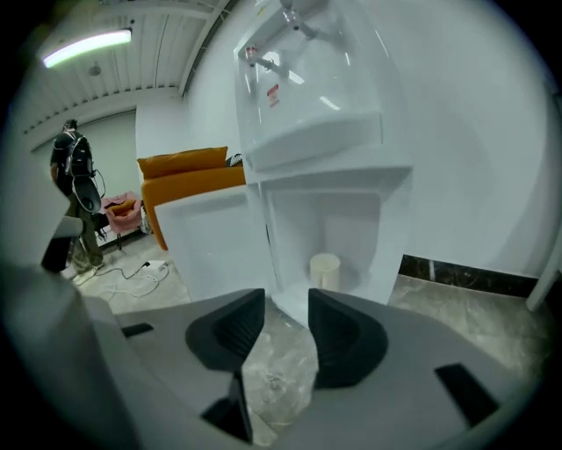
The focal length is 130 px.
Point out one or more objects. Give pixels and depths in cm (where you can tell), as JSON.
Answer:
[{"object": "pale cup", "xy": [326, 269], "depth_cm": 31.1}, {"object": "white water dispenser", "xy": [309, 132]}, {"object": "person", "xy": [75, 175]}]

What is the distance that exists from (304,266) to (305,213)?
173mm

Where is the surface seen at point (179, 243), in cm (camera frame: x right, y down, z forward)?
(-30.7, 5.9, 32.9)

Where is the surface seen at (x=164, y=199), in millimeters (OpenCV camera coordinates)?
(-631, -131, 556)

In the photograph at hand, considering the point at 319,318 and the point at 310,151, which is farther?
the point at 310,151

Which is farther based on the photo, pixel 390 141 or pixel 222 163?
pixel 222 163

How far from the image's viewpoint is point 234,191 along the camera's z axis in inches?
11.99

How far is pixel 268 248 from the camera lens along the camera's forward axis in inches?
13.81

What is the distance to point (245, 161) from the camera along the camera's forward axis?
26.4 centimetres

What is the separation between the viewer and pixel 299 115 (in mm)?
174

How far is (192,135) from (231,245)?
232.0cm

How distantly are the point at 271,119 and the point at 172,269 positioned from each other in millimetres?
939

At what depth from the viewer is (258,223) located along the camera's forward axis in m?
0.331

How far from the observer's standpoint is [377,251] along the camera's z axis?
0.169 m

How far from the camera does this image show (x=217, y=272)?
1.263 feet

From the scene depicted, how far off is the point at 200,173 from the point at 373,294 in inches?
35.88

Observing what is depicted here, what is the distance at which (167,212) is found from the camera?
0.297 meters

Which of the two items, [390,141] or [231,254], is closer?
[390,141]
